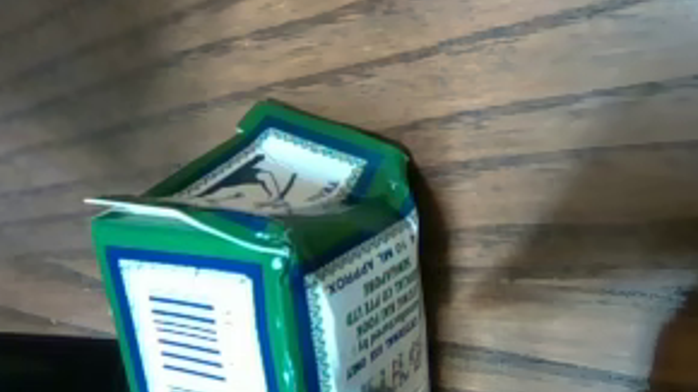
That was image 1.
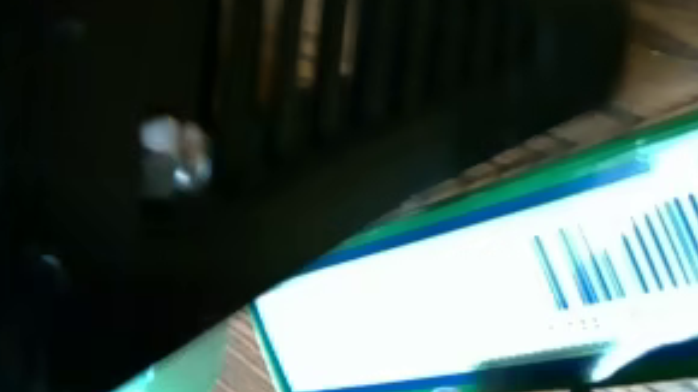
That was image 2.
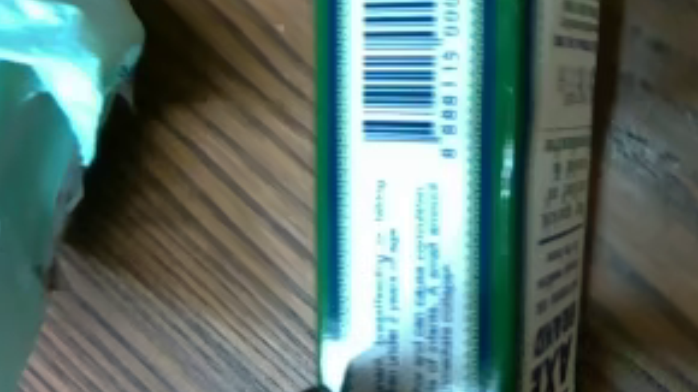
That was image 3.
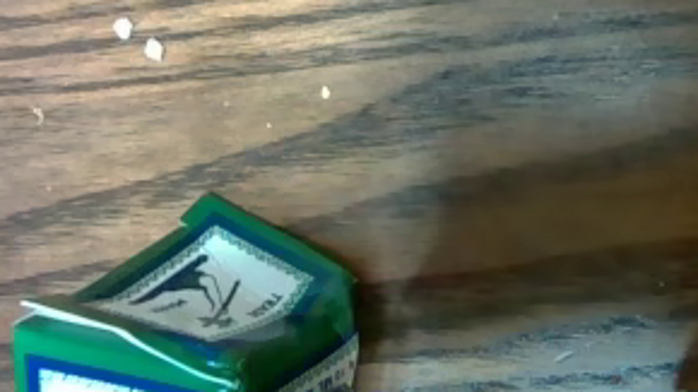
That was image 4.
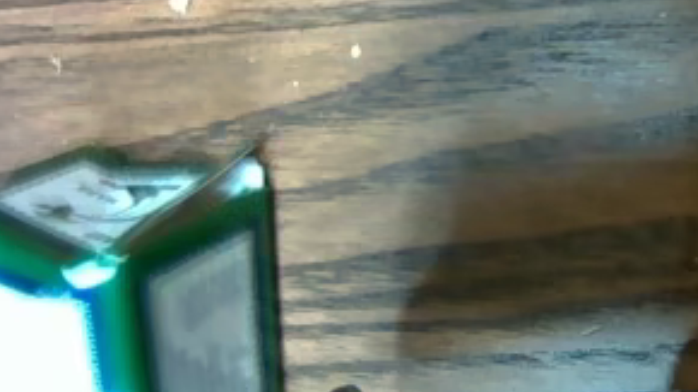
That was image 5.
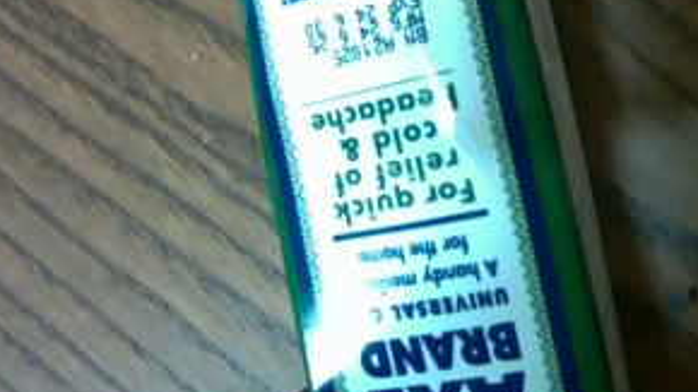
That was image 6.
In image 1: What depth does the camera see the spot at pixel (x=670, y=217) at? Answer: The depth is 8.4cm.
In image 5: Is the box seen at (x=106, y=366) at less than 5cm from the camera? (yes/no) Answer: no
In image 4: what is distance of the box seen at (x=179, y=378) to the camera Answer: The depth is 8.7cm.
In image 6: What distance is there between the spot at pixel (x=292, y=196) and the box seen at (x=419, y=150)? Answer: Just about 1.5cm.
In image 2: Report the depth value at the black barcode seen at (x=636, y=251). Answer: Around 7.7cm.
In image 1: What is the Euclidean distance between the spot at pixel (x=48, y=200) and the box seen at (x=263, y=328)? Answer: Just about 9.2cm.
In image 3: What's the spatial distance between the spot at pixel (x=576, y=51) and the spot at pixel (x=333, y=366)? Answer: Somewhere around 5.2cm.
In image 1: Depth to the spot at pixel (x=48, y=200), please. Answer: Somewhere near 16.5cm.
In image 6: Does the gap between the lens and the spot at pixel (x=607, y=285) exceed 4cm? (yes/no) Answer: yes
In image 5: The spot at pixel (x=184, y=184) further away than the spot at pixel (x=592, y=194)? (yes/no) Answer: yes
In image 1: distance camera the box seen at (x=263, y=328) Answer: Close to 8.7cm.
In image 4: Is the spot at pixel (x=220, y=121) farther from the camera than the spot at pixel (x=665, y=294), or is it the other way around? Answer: The spot at pixel (x=220, y=121), by depth.
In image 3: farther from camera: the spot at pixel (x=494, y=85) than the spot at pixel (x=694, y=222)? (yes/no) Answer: no
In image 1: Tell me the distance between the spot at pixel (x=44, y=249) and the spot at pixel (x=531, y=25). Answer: My estimate is 12.2cm.
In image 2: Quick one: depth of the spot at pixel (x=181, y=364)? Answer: Maybe 16.2cm.
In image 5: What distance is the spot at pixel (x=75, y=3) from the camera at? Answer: Depth: 11.8cm.
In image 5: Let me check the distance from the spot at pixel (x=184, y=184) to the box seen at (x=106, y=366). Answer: roughly 2.6cm
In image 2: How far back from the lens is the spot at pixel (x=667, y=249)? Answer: Roughly 7.5cm from the viewpoint.
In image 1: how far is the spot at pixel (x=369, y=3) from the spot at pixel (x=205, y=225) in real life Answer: Somewhere around 3.4cm.
